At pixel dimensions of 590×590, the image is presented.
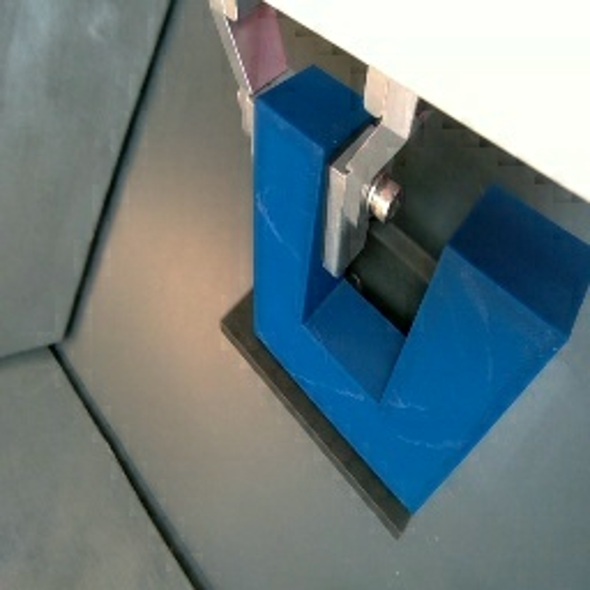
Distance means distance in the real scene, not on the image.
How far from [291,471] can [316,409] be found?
0.061 metres

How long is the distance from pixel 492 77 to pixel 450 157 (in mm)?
126

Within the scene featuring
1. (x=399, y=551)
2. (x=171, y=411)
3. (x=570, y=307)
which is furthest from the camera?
(x=171, y=411)

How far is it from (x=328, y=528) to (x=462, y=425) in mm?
130

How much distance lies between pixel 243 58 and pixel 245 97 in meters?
0.011

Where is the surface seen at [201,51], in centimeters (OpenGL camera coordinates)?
(-5.9, 12.4, -24.3)

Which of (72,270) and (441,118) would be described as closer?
(441,118)

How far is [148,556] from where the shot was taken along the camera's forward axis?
26.1cm

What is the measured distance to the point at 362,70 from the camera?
0.197 metres

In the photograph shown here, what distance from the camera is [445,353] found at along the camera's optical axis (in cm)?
10.6

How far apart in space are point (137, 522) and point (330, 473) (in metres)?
0.159

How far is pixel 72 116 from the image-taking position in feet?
0.845

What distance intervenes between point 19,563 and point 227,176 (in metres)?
0.253

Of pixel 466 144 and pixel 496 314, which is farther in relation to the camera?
pixel 466 144

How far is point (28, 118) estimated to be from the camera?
253 mm

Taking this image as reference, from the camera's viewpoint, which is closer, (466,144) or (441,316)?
(441,316)

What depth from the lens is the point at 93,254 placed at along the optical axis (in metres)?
0.301

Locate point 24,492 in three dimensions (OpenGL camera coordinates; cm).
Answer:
(-20.3, -11.4, -27.3)

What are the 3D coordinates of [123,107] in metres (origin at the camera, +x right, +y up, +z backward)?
(-0.121, 0.103, -0.262)

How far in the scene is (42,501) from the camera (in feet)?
0.891

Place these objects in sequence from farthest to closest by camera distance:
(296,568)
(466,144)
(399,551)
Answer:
(296,568) > (399,551) > (466,144)

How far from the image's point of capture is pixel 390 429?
0.460 ft

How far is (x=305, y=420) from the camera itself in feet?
0.583
